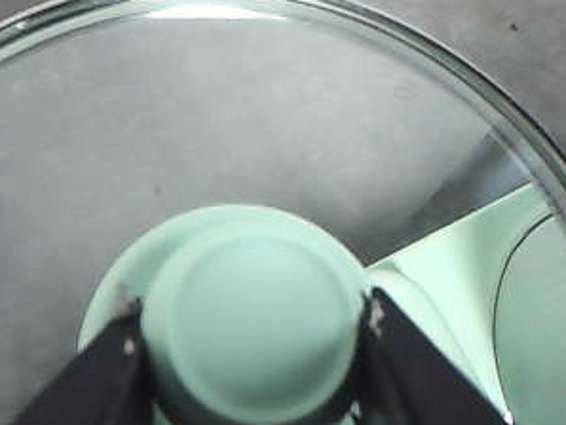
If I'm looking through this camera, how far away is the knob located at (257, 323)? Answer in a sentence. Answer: Relative to the camera, the knob located at (257, 323) sits at a depth of 108 millimeters.
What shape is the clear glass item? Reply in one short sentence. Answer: The clear glass item is round.
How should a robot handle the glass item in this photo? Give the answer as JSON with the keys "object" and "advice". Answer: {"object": "glass lid", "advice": "Grip it firmly, keep it level and set it down gently so the glass doesn't chip or break."}
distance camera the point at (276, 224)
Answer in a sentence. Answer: Seen from the camera, the point at (276, 224) lies at a depth of 114 millimeters.
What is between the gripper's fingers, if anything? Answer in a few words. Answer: A pale green lid knob
